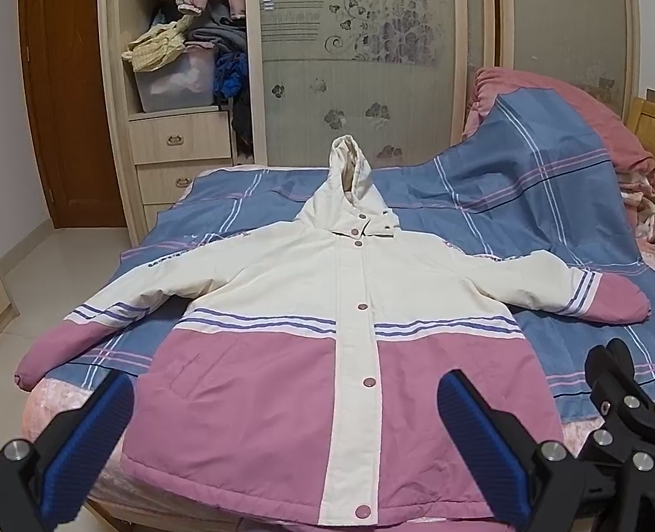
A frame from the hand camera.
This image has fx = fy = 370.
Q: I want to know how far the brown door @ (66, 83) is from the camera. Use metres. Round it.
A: 1.43 m.
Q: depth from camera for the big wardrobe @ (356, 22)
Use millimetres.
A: About 1120 mm.
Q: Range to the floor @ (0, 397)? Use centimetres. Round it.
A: It's about 81 cm away.
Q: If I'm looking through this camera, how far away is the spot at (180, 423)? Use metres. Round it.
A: Roughly 0.33 m.
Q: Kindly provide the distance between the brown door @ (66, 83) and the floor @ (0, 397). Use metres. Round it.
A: 1.60 m
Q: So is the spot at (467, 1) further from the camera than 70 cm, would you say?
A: Yes
